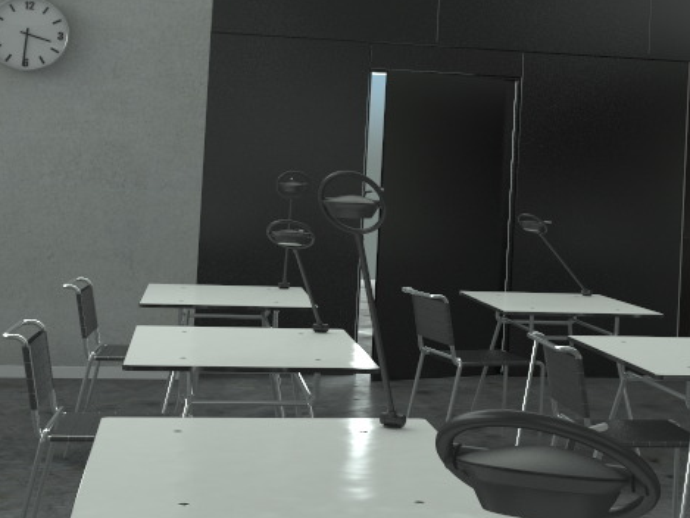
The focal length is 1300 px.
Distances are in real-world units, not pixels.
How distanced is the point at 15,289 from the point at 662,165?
3.89m

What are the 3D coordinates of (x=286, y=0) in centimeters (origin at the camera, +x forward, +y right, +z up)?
(761, -35, 152)

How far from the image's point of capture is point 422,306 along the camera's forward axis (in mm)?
5775

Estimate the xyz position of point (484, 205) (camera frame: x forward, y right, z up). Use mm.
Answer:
(7862, 846, 324)

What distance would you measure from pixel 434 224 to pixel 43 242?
7.27 feet

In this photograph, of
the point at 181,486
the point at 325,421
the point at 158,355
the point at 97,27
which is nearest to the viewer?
the point at 181,486

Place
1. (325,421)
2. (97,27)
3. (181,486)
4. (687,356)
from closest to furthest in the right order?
(181,486), (325,421), (687,356), (97,27)

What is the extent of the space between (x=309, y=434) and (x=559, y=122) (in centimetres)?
546

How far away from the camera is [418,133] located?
7608mm

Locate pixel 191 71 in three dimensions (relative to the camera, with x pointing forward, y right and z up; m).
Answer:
(7.37, -0.86, 1.06)

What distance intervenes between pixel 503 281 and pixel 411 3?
1.78 m

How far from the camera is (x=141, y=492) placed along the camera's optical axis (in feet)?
7.30

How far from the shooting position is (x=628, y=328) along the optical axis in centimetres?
803

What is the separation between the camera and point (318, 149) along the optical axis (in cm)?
771

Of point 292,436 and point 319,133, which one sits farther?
point 319,133

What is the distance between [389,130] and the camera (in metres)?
7.51

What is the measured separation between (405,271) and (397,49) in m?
1.33

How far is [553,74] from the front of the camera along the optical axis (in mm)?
7857

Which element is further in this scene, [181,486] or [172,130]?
[172,130]

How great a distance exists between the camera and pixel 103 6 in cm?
730

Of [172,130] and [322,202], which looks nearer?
[322,202]

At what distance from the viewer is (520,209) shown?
7884 millimetres

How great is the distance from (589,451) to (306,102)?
2.87 metres
